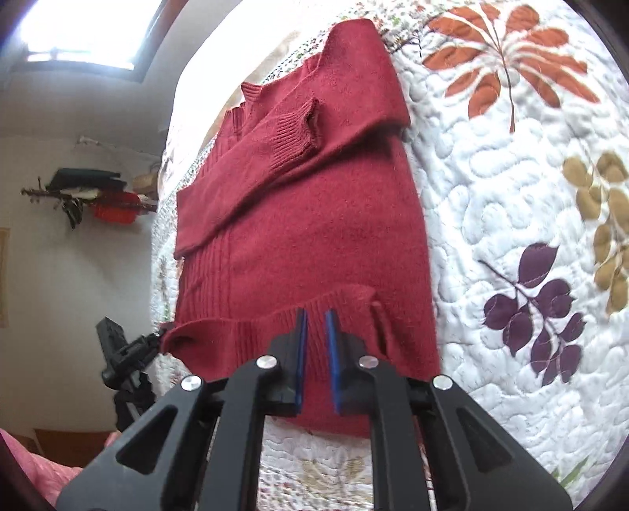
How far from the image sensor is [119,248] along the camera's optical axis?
1.70 meters

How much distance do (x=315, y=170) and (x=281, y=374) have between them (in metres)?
0.20

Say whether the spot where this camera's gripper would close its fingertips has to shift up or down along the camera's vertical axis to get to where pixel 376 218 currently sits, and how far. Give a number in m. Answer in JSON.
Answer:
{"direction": "up", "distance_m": 0.067}

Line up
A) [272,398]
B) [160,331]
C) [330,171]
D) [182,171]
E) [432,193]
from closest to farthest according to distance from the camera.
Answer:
[272,398] → [432,193] → [330,171] → [160,331] → [182,171]

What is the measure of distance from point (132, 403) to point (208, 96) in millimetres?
819

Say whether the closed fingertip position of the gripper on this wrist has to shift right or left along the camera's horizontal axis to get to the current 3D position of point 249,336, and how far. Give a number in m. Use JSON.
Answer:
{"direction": "left", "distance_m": 0.071}

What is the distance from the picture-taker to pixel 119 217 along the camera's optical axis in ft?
5.35

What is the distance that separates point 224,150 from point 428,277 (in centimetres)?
40.6

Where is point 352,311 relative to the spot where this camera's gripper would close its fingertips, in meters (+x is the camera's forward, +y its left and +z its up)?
(0.039, -0.025, -0.001)

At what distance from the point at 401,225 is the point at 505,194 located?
7.7 centimetres

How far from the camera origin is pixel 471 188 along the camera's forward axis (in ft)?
0.42

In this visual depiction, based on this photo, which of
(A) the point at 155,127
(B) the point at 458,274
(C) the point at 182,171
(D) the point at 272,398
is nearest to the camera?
(D) the point at 272,398

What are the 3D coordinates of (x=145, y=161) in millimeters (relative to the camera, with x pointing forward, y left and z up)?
(2001, 1857, 1057)

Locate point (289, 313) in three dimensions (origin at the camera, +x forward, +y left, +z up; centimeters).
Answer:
(21.6, 2.4, -5.1)

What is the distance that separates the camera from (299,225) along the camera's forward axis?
0.23 m

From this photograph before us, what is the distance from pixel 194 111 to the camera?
654 mm

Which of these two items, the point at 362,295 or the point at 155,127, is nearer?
the point at 362,295

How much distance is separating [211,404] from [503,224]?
0.547 ft

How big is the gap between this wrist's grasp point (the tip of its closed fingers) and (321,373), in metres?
0.07

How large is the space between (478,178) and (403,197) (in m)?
0.06

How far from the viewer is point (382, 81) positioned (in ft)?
0.53

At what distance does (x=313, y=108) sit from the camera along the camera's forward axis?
22.8cm

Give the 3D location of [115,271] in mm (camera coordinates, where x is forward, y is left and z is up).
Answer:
(1636, 1816, -114)

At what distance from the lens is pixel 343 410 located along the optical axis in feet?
0.23

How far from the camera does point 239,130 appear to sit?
1.189 ft

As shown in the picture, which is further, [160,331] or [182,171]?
[182,171]

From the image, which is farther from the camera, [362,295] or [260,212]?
[260,212]
